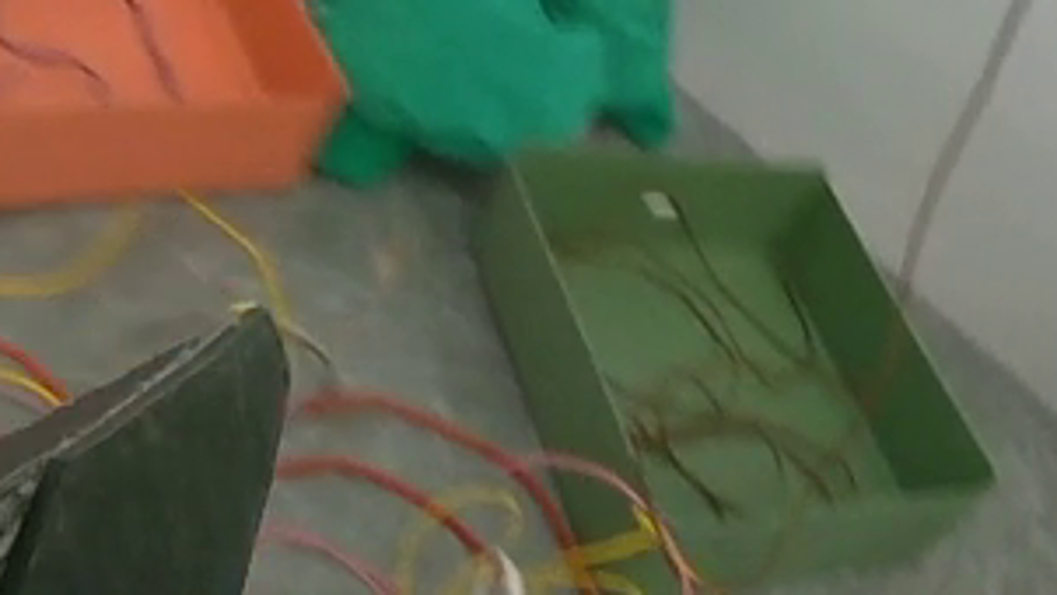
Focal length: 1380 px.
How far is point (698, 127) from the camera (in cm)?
81.3
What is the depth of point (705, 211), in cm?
69.8
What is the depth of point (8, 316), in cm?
51.2
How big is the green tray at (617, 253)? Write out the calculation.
Actual span ~ 21.2 cm
Opposite edges: (594, 152), (833, 564)
Span in the image = sqrt((833 - 594)**2 + (564 - 152)**2) = 476 px
